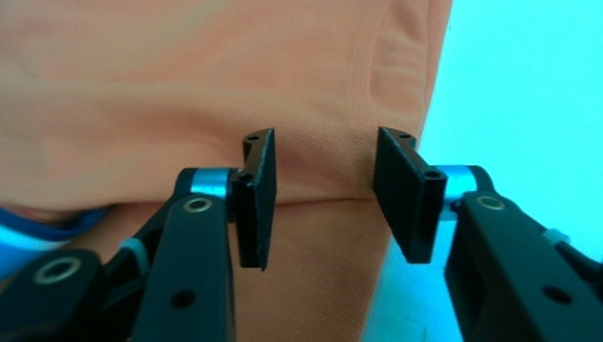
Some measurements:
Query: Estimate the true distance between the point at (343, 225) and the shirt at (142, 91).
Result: That's roughly 3.9 inches.
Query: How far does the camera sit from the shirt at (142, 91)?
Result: I'd estimate 5.1 inches.
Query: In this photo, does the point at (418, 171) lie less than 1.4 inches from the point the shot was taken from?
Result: no
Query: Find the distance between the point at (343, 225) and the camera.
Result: Looks like 4.2 inches.
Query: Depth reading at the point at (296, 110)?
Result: Somewhere near 4.9 inches.
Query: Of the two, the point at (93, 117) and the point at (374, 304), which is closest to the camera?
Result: Looks like the point at (374, 304).
